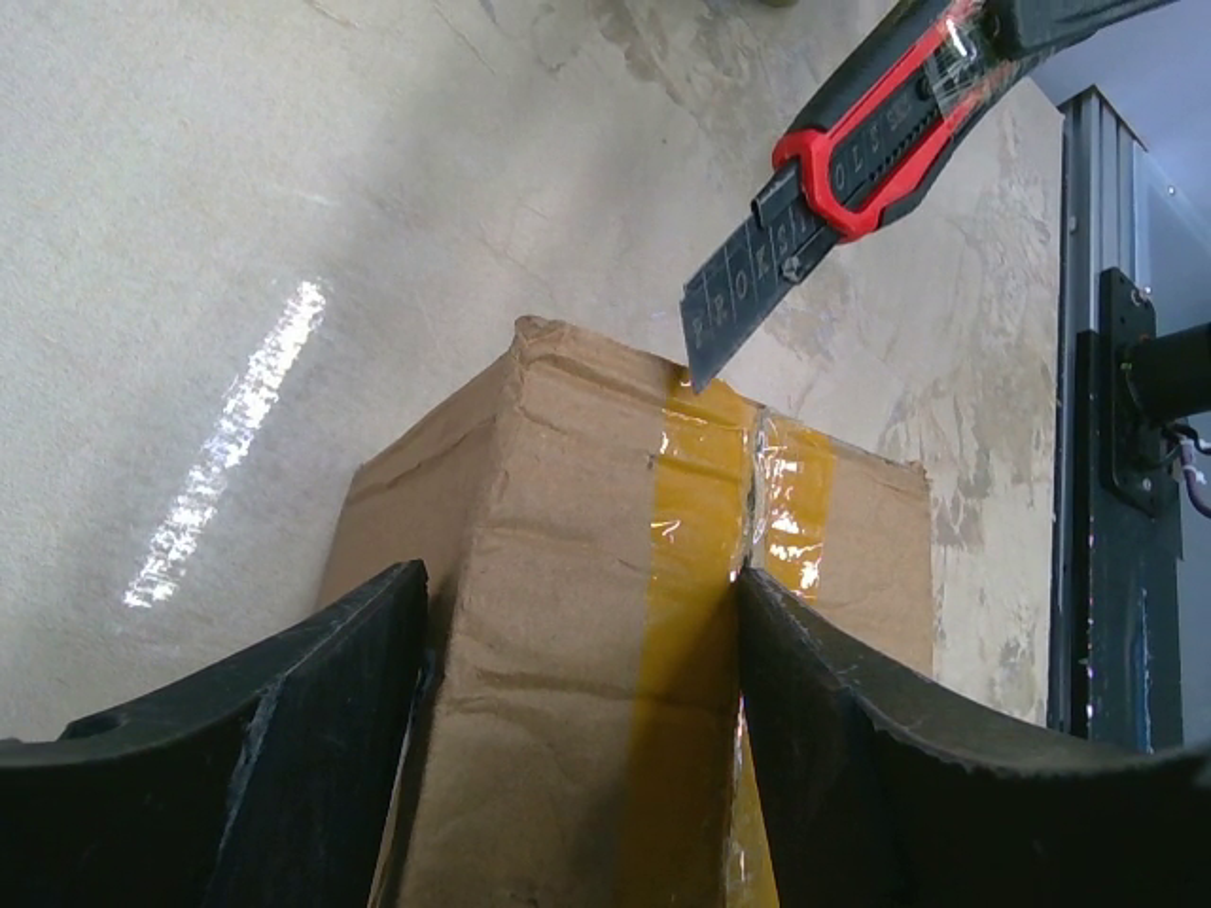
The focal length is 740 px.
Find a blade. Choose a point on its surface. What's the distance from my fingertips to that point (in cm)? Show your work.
Where the fingertips would meet: at (576, 582), depth ≈ 14.8 cm
Blade: at (784, 241), depth ≈ 15.2 cm
Ahead = object depth - fingertip depth = 15.2 - 14.8 = 0.4 cm
Right of the fingertips ≈ 4.2 cm
Down from the fingertips ≈ -6.9 cm
Total distance = sqrt(ahead^2 + right^2 + down^2) = sqrt(0.4^2 + 4.2^2 + (-6.9)^2) = 8.1 cm
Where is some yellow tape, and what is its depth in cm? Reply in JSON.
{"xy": [674, 850], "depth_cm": 12.1}
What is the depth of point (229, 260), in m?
0.235
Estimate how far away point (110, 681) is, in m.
0.196
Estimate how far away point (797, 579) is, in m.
0.151
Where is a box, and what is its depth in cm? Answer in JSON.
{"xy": [581, 502], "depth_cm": 12.8}
